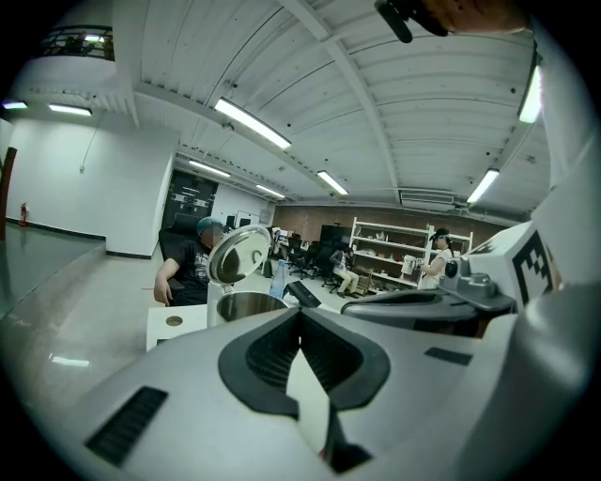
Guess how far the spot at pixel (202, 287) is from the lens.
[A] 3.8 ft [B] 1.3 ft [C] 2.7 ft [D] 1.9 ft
C
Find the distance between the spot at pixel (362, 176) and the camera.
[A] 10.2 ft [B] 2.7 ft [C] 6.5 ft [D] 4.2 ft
A
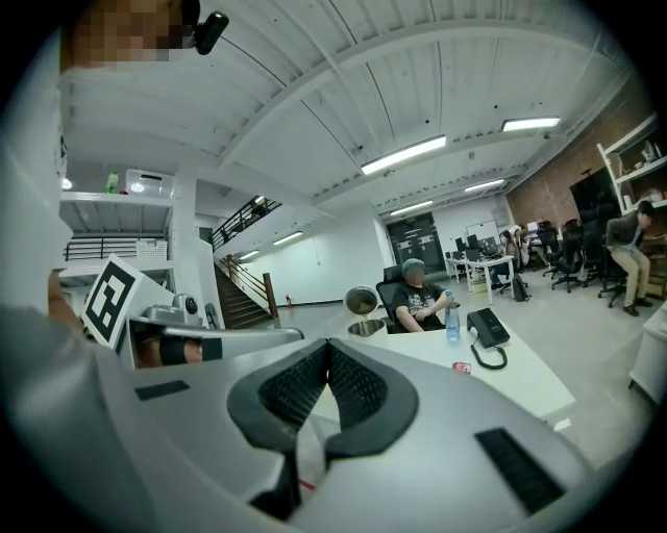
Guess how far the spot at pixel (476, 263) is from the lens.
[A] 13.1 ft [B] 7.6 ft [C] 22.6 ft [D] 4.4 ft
B
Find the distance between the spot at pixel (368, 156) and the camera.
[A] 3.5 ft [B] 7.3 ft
B
